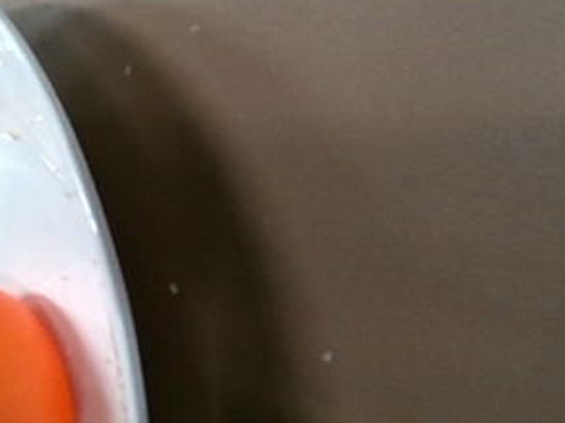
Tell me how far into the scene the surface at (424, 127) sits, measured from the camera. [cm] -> 12.9 cm
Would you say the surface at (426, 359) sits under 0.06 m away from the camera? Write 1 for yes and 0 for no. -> 0
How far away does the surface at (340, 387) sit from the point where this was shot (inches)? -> 5.8 in
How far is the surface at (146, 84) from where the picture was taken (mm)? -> 180 mm
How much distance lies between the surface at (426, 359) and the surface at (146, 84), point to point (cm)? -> 9.3 cm
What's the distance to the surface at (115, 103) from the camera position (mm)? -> 190 mm
